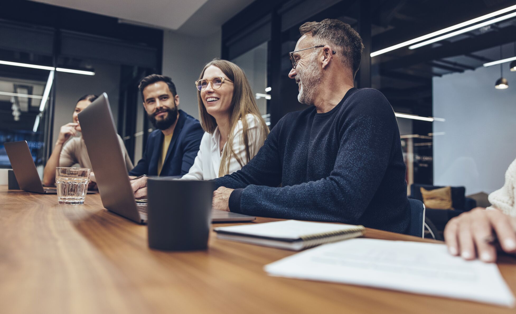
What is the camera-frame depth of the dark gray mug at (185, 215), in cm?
47.8
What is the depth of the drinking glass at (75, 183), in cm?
113.3
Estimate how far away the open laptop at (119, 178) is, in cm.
78.0
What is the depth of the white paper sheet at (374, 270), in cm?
36.6
